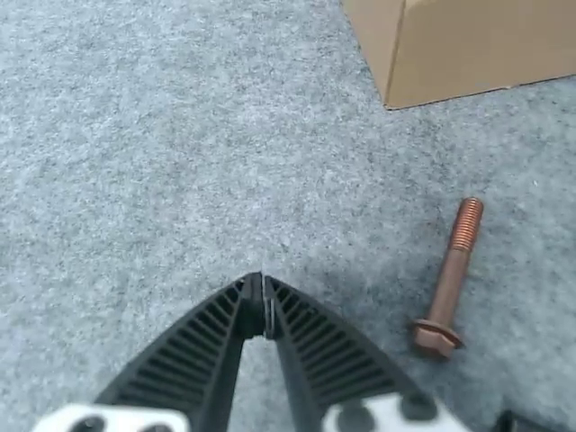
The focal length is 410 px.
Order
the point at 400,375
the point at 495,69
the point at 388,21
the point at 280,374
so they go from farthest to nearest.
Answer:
1. the point at 495,69
2. the point at 388,21
3. the point at 280,374
4. the point at 400,375

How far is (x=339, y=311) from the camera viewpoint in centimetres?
17.3

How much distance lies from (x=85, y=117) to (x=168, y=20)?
87mm

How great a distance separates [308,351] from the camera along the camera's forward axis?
0.301 feet

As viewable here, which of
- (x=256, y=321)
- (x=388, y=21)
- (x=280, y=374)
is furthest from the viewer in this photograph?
(x=388, y=21)

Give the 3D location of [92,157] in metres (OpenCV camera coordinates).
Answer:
(-0.105, -0.031, 0.220)

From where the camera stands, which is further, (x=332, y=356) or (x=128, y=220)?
(x=128, y=220)

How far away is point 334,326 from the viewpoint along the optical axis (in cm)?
9.8

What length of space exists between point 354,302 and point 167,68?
177 mm

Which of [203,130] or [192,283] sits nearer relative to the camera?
[192,283]

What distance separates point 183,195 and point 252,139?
0.048 m

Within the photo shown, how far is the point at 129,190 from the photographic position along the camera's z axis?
208 millimetres

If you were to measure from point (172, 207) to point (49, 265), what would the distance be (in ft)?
0.206

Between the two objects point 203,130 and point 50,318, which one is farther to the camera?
point 203,130

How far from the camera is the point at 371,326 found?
0.169 m

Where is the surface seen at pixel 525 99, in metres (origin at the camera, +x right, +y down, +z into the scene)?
(0.126, -0.062, 0.216)

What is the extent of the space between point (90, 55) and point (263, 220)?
166 millimetres

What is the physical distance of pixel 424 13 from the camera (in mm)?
170

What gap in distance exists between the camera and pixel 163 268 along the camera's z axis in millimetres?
189

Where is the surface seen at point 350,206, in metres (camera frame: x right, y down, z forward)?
(0.031, -0.005, 0.195)

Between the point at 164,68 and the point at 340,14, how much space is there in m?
0.115

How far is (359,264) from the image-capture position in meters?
0.182

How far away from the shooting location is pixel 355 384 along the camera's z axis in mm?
81
